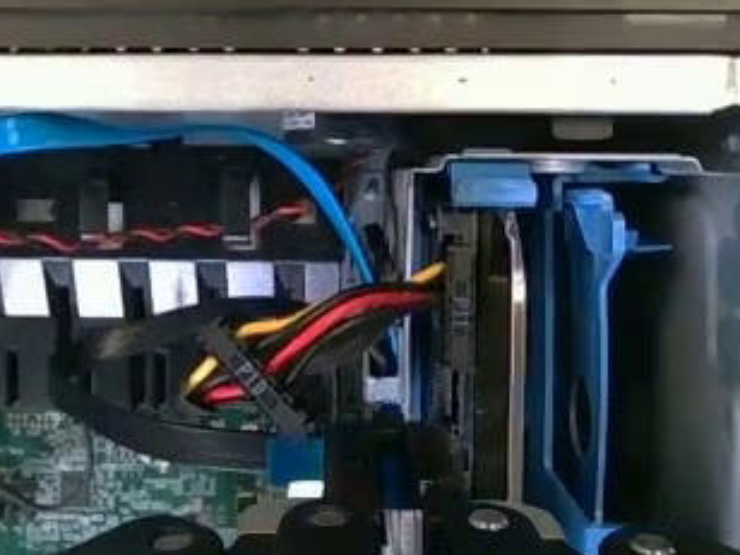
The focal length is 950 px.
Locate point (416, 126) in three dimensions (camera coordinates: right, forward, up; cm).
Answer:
(1.0, 20.4, 3.3)

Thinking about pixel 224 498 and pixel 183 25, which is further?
pixel 224 498

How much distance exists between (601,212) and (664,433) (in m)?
0.071

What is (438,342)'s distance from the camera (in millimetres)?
200

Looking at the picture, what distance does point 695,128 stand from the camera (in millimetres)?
195

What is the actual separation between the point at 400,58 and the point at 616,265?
0.071 meters

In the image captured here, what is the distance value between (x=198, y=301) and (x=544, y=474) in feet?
0.317

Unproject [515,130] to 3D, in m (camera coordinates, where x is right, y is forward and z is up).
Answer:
(0.030, 0.194, 0.030)

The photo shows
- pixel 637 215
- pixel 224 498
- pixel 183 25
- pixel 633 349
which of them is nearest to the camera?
pixel 183 25

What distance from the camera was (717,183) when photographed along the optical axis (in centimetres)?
21.4

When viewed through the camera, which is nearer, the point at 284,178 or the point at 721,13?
the point at 721,13

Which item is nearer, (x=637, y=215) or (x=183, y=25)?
(x=183, y=25)

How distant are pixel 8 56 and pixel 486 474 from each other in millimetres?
129

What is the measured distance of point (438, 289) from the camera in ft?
0.622

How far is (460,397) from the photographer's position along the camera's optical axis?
0.202 m

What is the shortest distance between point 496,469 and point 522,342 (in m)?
0.027

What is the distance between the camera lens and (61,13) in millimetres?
172

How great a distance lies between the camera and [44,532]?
1.120 ft

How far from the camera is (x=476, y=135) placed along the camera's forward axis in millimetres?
197

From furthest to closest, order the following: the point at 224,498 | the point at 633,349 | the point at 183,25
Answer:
the point at 224,498, the point at 633,349, the point at 183,25

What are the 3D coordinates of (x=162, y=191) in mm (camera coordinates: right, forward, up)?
(-54, 243, 23)

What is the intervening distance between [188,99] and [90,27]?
0.076 ft

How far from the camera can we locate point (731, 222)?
21.0cm
